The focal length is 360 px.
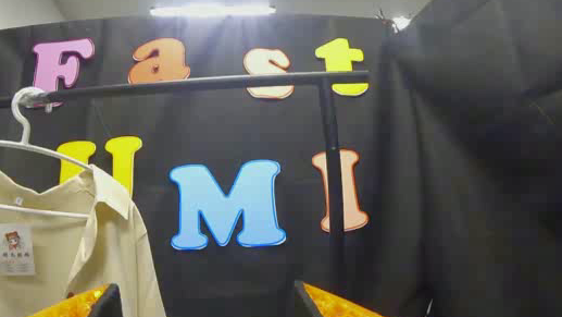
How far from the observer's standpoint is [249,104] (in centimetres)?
114.7

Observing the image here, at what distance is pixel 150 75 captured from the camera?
1127 mm

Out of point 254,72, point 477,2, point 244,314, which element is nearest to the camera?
point 477,2

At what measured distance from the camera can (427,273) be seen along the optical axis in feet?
2.986

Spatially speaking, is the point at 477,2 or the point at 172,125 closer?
the point at 477,2

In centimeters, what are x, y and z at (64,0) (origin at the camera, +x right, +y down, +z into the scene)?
(-209.4, -181.2, 265.2)

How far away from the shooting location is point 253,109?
1.142m

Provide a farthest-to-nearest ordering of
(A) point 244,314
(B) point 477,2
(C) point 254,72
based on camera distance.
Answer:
(C) point 254,72 > (A) point 244,314 > (B) point 477,2

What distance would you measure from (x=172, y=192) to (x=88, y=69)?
2.057 feet

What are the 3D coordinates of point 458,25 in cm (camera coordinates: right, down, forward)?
(50.9, -39.3, 80.8)

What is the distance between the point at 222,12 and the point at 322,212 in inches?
38.63

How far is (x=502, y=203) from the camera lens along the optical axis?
2.282 feet

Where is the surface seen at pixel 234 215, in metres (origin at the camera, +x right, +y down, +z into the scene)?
(-0.134, 0.190, 1.008)

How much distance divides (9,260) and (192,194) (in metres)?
0.676

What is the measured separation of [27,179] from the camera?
36.68 inches

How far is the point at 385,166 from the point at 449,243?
363 millimetres

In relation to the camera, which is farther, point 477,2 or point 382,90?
point 382,90

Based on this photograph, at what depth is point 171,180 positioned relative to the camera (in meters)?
1.018

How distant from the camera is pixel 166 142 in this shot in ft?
3.475

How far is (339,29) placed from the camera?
1.339m

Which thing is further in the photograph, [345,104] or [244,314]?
[345,104]

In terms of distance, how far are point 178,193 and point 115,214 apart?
22.93 inches

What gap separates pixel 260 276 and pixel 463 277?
0.569 meters
